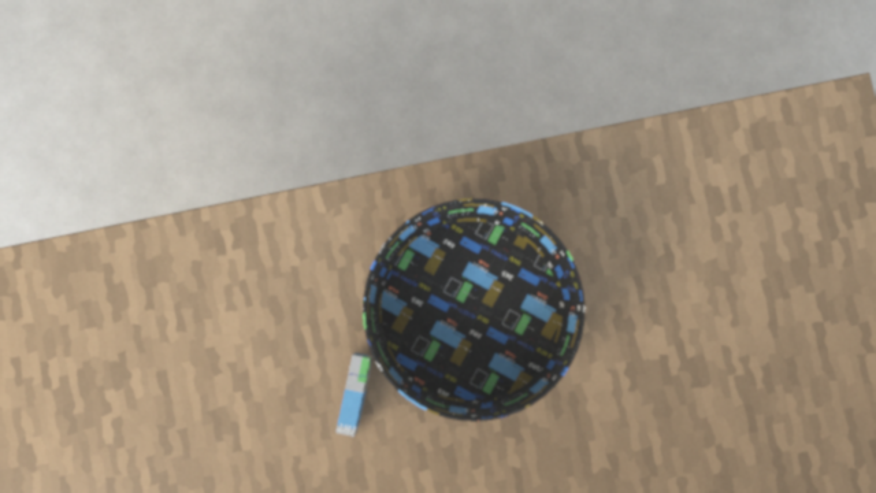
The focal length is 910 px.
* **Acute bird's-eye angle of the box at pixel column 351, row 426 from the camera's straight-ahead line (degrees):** 14°
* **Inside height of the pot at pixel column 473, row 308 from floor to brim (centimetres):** 10.7 centimeters
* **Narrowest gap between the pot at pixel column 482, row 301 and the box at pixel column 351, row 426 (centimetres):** 1.4 centimeters
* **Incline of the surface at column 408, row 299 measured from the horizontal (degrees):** 0°
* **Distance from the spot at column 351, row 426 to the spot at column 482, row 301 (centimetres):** 19.8 centimeters
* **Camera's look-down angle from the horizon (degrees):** 86°
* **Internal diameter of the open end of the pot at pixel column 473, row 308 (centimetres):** 21.8 centimeters
